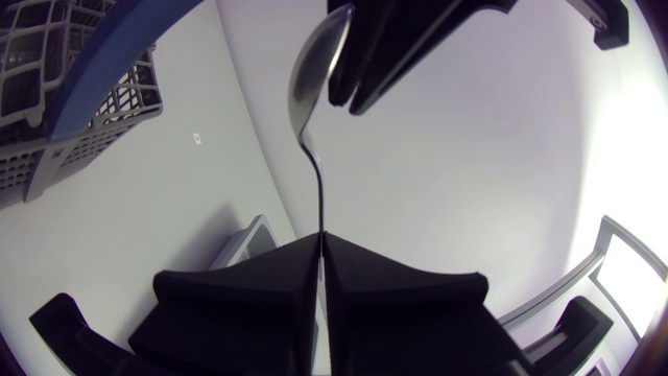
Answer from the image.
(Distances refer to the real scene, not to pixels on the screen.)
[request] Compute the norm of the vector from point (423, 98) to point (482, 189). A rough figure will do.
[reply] 13 inches
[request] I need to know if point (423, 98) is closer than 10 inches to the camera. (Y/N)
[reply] N
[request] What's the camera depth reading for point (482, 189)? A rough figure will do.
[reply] 24 inches
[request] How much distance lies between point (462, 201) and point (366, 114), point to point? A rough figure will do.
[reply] 15 inches
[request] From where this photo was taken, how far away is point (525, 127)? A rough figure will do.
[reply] 21 inches
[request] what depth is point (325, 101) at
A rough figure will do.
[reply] 23 inches
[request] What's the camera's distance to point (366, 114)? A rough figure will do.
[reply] 23 inches
